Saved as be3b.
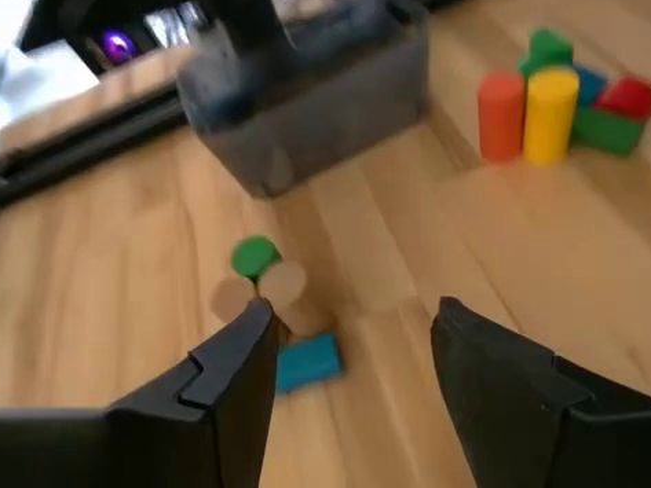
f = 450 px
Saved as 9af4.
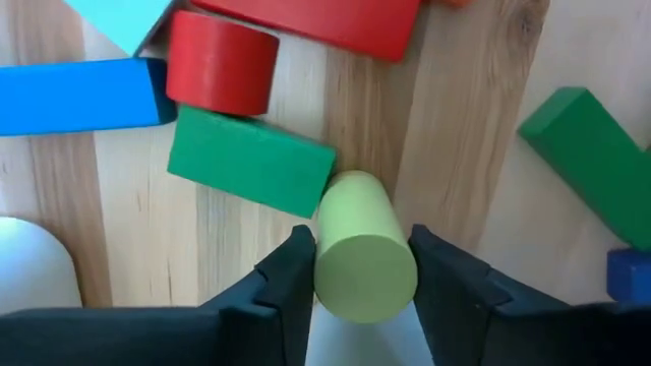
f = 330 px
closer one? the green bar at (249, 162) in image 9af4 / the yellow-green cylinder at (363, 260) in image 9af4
The yellow-green cylinder.
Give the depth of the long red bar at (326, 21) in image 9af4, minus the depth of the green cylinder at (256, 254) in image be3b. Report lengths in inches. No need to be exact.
-7 inches.
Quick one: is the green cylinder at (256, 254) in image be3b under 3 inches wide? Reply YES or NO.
YES.
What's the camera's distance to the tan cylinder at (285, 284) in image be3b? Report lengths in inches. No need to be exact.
11 inches.
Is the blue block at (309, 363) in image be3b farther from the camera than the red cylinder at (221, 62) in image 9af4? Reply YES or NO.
YES.
